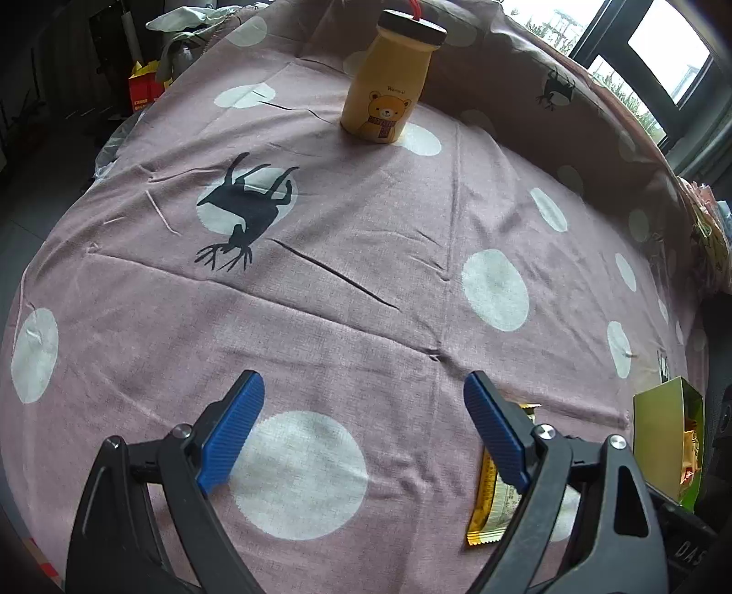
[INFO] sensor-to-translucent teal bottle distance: no translucent teal bottle visible
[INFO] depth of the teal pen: not in this picture
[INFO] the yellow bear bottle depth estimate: 8.0in
